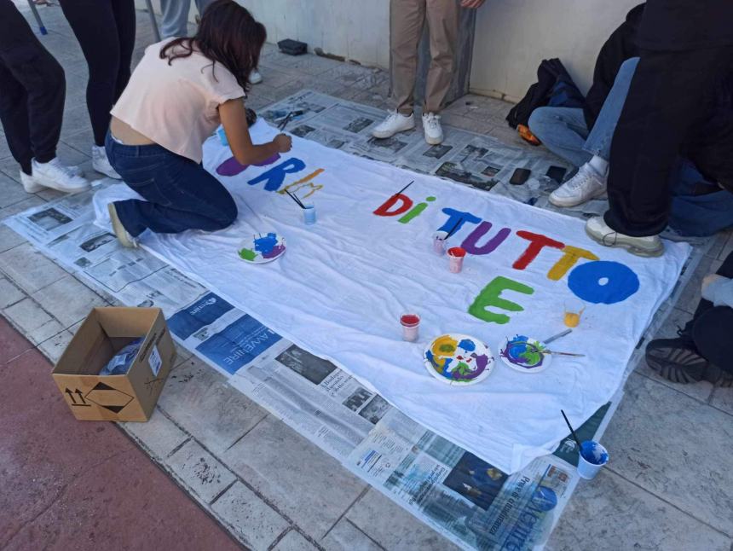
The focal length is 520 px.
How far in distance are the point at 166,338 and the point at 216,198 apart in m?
0.81

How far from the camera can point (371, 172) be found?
288 cm

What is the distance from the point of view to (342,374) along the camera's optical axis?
5.94 ft

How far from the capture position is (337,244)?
238cm

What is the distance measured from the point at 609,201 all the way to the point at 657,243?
0.90 feet

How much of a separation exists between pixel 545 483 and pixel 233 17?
74.5 inches

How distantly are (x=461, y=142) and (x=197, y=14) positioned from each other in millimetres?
3354

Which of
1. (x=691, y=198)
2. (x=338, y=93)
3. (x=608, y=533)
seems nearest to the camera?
(x=608, y=533)

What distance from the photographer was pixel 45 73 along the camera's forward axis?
7.89 ft

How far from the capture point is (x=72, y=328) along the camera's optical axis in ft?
6.61

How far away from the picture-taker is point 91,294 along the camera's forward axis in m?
2.16

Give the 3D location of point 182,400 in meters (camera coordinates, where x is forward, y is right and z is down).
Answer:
(1.75, -0.62, 0.42)

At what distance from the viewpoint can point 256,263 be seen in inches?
89.4

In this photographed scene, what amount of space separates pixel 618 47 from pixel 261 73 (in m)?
2.66

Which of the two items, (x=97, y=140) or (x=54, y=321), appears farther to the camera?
(x=97, y=140)

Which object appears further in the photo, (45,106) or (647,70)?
(45,106)

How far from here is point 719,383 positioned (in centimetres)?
169

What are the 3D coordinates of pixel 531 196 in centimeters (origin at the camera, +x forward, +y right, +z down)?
(266, 84, -40)

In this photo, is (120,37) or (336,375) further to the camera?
(120,37)

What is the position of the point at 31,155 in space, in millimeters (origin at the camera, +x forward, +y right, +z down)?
(2746, -1772, -634)

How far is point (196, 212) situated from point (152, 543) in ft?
4.60

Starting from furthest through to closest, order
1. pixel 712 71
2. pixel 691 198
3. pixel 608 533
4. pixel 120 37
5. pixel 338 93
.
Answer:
pixel 338 93
pixel 120 37
pixel 691 198
pixel 712 71
pixel 608 533

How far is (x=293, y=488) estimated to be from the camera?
1.50 metres
